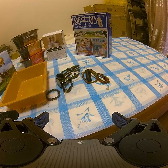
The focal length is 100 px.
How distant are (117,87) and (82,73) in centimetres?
17.5

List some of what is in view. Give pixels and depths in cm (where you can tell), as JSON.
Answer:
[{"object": "empty gold plastic tray", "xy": [9, 93], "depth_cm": 33.9}, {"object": "small bead bracelet", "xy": [53, 94]}, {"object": "curtain", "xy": [164, 23]}]

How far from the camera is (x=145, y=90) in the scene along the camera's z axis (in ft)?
1.050

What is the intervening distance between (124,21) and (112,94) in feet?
3.277

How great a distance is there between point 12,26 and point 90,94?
4.835ft

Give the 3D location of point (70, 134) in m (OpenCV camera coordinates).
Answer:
(-0.035, 0.136, 0.232)

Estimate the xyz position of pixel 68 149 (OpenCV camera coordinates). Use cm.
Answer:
(-0.9, 3.8, 4.7)

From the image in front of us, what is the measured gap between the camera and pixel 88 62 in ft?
1.787

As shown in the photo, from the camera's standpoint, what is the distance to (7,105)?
26.9 cm

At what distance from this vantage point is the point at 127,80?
0.379m

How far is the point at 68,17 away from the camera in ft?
3.730

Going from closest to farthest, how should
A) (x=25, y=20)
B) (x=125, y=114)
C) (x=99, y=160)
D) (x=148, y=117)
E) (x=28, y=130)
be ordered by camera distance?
1. (x=99, y=160)
2. (x=28, y=130)
3. (x=125, y=114)
4. (x=148, y=117)
5. (x=25, y=20)

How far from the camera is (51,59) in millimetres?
633

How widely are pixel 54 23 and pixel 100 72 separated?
1178 mm

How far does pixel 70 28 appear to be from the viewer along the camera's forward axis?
125.3 centimetres

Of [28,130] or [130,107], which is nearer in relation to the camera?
[28,130]

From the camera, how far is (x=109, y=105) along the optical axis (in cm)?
29.5

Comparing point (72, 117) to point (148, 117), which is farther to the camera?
point (148, 117)
